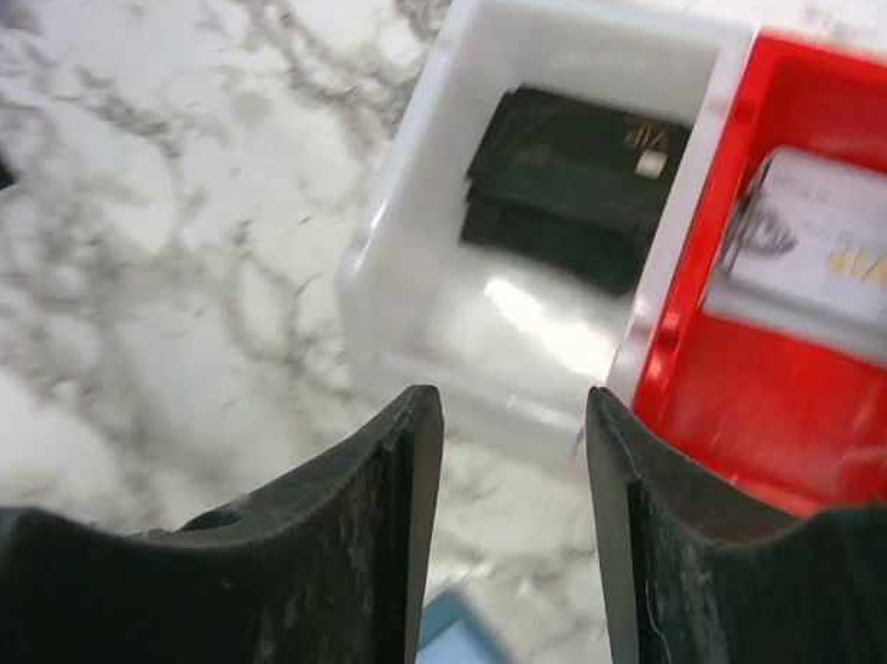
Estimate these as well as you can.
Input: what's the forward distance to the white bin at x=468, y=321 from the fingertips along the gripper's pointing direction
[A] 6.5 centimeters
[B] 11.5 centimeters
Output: B
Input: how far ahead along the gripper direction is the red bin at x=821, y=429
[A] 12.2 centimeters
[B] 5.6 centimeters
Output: B
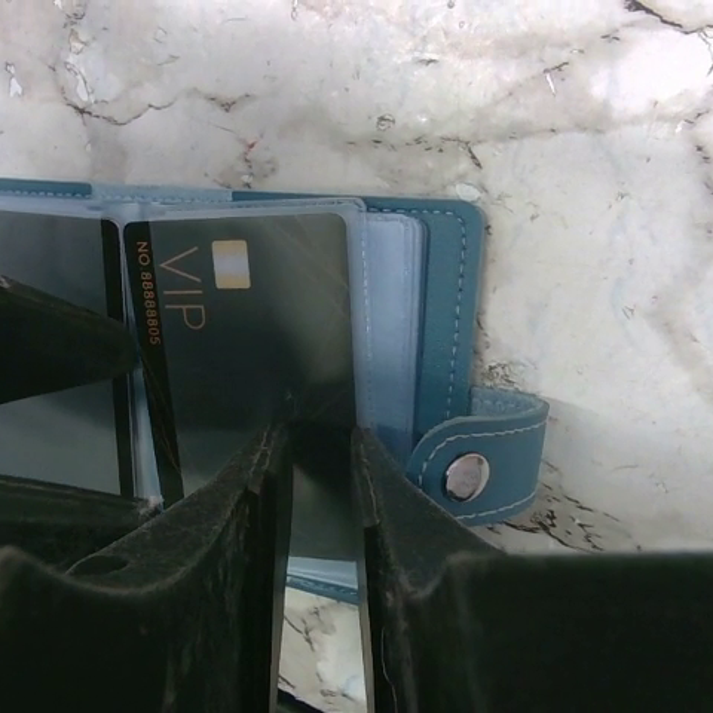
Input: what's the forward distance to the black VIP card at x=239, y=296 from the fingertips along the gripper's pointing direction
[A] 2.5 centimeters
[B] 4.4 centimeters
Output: A
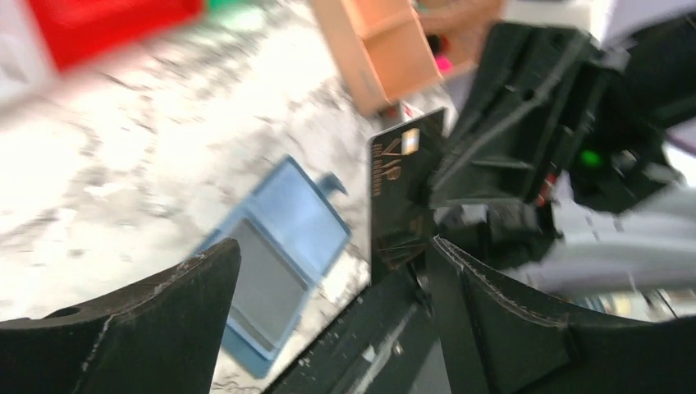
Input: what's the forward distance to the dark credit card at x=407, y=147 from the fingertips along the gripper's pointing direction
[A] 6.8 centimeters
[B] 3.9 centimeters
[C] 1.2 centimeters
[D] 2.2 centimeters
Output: B
